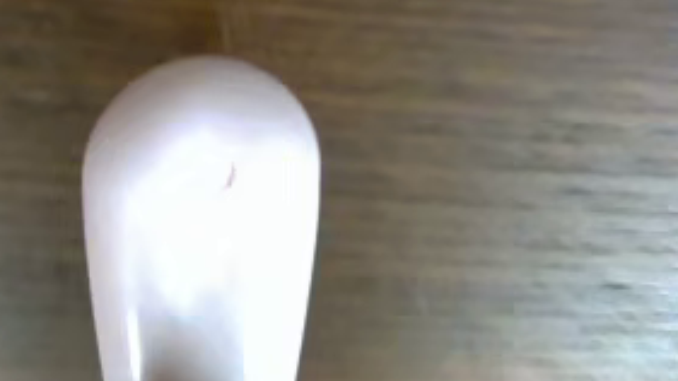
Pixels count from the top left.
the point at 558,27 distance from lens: 8 cm
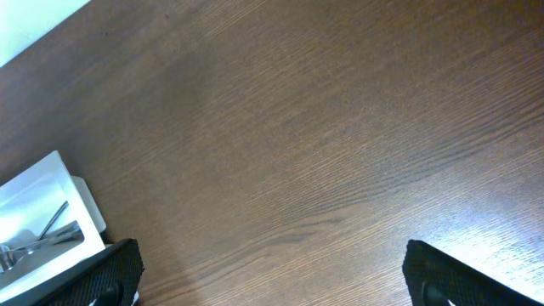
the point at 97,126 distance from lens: 38 cm
